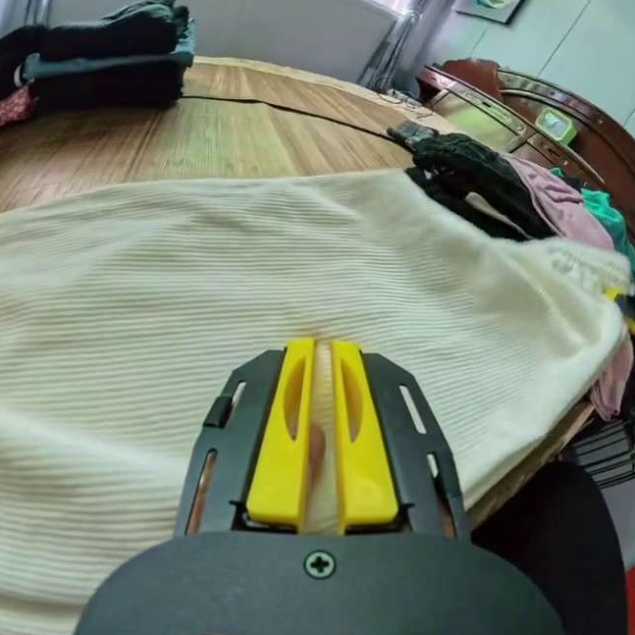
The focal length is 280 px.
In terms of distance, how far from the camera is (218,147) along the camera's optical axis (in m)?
0.295

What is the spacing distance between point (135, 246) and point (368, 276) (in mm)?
160

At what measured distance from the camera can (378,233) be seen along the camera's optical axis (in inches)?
9.08

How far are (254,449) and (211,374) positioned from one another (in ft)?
0.217

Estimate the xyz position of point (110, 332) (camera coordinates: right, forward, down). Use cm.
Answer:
(-10.8, 12.1, 0.5)

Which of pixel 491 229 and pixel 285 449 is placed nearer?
pixel 285 449

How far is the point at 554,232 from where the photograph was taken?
386 mm

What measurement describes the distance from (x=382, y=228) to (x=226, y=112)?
0.373 m

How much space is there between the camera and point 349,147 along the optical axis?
0.432 metres

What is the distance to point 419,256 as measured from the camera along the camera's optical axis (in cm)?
22.8

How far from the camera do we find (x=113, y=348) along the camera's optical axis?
0.385ft

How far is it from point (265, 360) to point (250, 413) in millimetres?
28

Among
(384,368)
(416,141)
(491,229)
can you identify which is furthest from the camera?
(416,141)

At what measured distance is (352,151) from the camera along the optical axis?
1.386 ft

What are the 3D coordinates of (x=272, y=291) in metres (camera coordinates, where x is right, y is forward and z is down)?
(-0.028, 0.168, -0.016)

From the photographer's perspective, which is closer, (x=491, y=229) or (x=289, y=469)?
(x=289, y=469)

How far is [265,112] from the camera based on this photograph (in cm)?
43.1

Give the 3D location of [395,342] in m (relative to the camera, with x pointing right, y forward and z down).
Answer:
(0.052, 0.181, 0.016)

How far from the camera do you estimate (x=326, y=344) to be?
0.528 feet

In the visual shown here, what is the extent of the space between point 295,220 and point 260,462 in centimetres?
17.8

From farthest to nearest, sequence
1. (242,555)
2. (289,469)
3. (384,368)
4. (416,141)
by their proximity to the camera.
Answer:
1. (416,141)
2. (384,368)
3. (289,469)
4. (242,555)

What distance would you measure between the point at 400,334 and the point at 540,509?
0.244m

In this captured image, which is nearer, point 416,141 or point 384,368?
point 384,368
